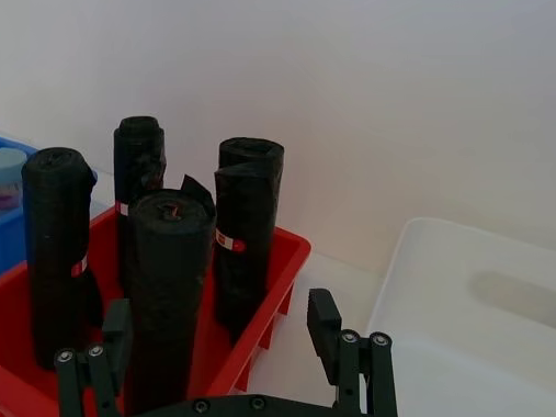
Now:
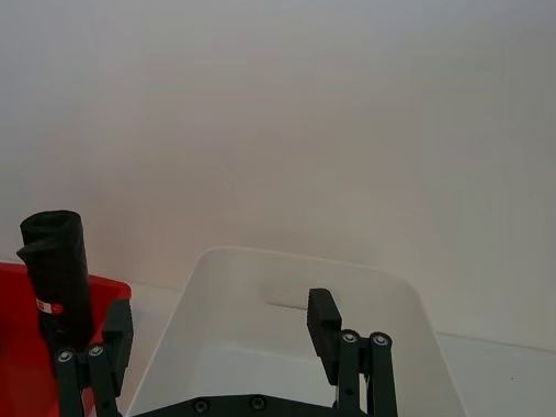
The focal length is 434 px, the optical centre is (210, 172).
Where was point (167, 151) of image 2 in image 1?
[372, 101]
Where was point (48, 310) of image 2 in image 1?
[229, 245]
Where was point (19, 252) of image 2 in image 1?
[216, 173]
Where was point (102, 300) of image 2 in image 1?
[276, 251]
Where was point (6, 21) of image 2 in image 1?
out of view
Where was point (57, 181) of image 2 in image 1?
[237, 121]
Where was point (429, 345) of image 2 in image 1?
out of view
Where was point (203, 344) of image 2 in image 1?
[385, 327]
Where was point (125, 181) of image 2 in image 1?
[313, 130]
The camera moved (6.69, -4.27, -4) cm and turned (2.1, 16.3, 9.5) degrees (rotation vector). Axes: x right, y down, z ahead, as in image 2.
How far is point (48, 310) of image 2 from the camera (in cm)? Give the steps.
Match in image 1: (229, 245)
Lens distortion: small
Corrected for the turn = (229, 245) rotated by (-2.1, -16.3, -9.5) degrees = (118, 270)
Disparity in x = 118 - 48 = 70 px
Pixels from centre = 118 - 210 = -92 px
Depth = (focal length · move right - pixels from centre · move ahead) / disparity = (434 · 6.69 - (-92) · (-4)) / 70 = (2903.46 - 368) / 70 = 2535.46 / 70 = 36.2 cm
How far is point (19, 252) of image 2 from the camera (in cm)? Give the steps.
Match in image 1: (216, 173)
Lens distortion: small
Corrected for the turn = (216, 173) rotated by (-2.1, -16.3, -9.5) degrees = (92, 199)
Disparity in x = 92 - 19 = 73 px
Pixels from centre = 92 - 210 = -118 px
Depth = (focal length · move right - pixels from centre · move ahead) / disparity = (434 · 6.69 - (-118) · (-4)) / 73 = (2903.46 - 472) / 73 = 2431.46 / 73 = 33.3 cm
